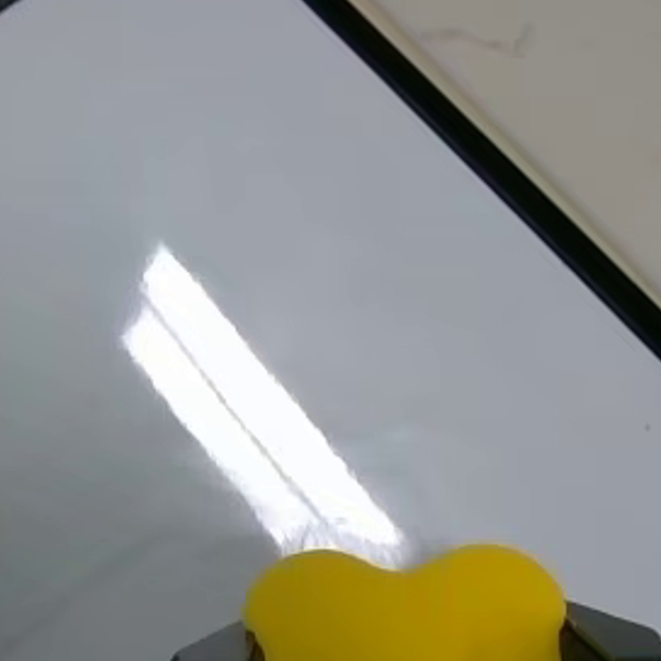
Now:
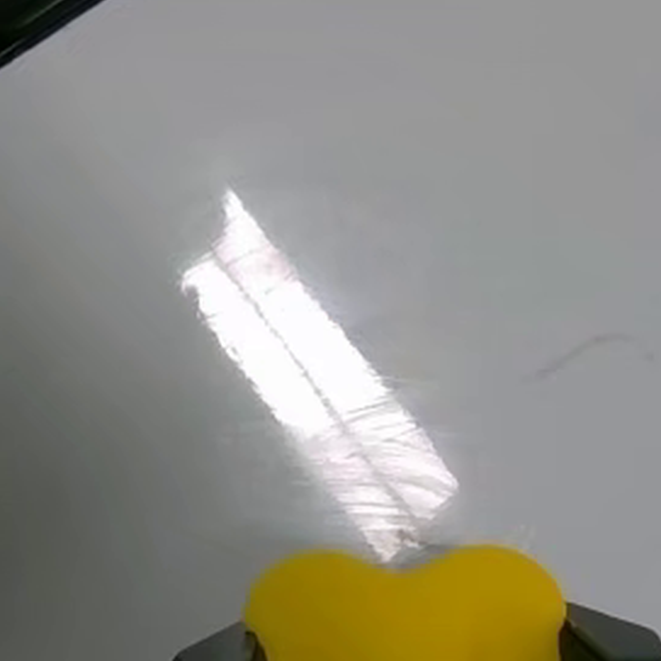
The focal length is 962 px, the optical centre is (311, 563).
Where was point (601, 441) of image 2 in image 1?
[186, 595]
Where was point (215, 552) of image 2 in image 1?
out of view
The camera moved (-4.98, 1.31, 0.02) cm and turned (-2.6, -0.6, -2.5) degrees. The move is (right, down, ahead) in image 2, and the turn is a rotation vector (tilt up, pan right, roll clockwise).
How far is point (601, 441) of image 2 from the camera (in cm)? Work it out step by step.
In image 1: (186, 595)
Lens distortion: small
Without the rotation = (186, 595) rotated by (2.6, 0.6, 2.5) degrees = (196, 546)
Shift in x = 196 - 601 = -405 px
Pixels from centre = 196 - 311 = -115 px
Depth = (focal length · move right - pixels from centre · move ahead) / shift = (962 · (-4.98) - (-115) · 0.02) / (-405) = (-4790.76 - (-2.3)) / (-405) = -4788.46 / (-405) = 11.8 cm
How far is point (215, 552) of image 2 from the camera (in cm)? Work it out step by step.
In image 1: out of view, so can't triangulate
Depth ≈ 11.8 cm
